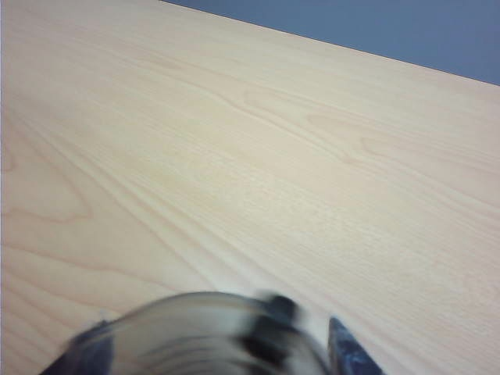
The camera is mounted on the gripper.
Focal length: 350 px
Query: Please estimate how far the cup @ (x=195, y=336) lies ahead of the gripper tips along its pointing axis. Answer in mm. Return JSON.
Result: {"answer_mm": 26}
Query: sideways and vertical correction to aim the gripper at the cup @ (x=195, y=336) in mm? Return JSON. Use signs: + is right and up.
Result: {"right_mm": -15, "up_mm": -42}
